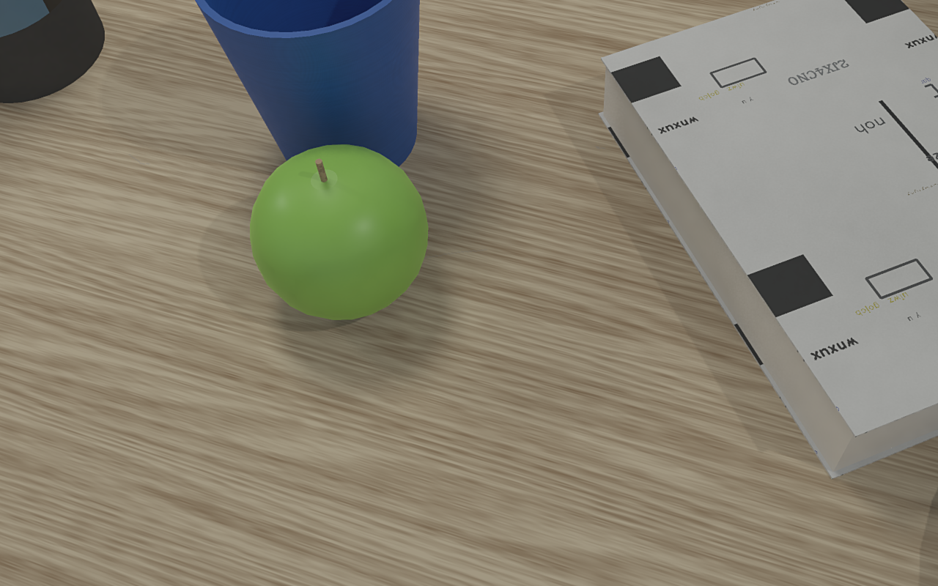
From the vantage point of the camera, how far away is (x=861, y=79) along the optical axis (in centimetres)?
41.7

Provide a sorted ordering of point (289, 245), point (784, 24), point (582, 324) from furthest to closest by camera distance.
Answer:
1. point (784, 24)
2. point (582, 324)
3. point (289, 245)

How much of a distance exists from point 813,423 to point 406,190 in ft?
0.561

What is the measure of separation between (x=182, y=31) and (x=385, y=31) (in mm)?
187

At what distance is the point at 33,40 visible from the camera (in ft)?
1.559

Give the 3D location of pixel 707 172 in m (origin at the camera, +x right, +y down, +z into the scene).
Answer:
(0.094, -0.047, 0.396)

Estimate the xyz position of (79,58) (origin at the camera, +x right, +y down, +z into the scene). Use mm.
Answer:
(-193, -116, 500)

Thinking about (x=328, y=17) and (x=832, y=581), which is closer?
(x=832, y=581)

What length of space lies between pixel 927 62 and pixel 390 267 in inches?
9.46

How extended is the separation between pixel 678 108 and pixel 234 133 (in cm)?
20.6

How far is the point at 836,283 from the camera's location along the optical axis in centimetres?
36.3

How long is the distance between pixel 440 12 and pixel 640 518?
0.282 meters

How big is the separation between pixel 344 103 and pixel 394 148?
0.048 metres

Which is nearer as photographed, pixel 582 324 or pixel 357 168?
pixel 357 168

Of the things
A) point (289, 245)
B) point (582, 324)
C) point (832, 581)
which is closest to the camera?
point (832, 581)

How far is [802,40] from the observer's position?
0.432m

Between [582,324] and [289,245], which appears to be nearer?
[289,245]

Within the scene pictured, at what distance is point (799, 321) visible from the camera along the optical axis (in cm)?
35.5

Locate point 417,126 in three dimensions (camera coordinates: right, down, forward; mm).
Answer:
(-24, -78, 470)

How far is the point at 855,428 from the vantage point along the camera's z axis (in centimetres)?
33.1

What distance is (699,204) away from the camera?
38.8 cm

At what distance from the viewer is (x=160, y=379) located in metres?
0.403

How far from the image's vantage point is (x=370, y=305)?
38.2cm
